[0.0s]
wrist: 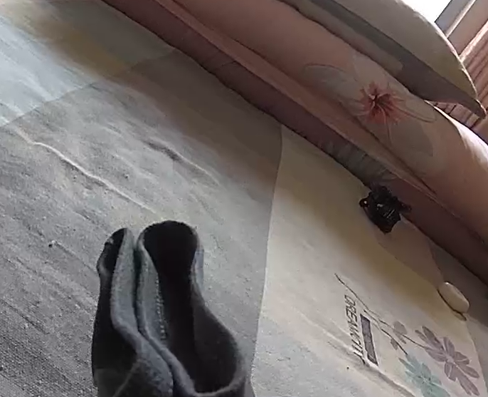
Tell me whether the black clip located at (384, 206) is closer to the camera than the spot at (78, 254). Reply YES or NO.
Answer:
NO
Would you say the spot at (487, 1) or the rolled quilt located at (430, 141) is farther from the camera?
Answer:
spot at (487, 1)
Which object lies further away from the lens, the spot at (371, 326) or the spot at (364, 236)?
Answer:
spot at (364, 236)
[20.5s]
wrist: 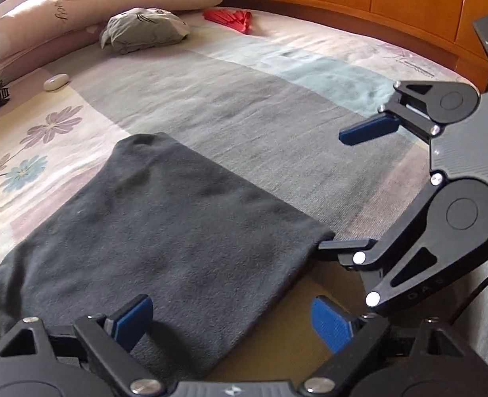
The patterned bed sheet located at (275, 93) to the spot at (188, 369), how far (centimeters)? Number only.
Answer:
35.8
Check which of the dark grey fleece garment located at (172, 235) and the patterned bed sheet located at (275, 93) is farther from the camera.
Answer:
patterned bed sheet
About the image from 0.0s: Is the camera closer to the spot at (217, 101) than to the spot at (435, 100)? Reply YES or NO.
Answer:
YES
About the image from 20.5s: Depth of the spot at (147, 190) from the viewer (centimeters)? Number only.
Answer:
23.0
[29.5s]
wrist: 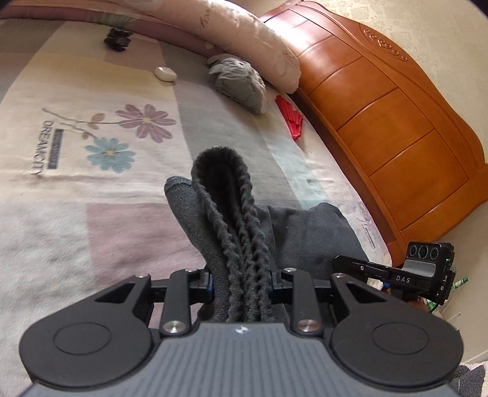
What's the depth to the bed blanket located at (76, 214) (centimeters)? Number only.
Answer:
19.9
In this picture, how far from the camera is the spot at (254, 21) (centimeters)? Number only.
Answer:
71.3
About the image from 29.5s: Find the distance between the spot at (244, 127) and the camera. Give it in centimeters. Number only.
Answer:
53.8
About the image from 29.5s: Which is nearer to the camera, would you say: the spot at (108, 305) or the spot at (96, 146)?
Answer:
spot at (108, 305)
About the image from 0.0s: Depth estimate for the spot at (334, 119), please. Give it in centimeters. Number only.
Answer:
94.6
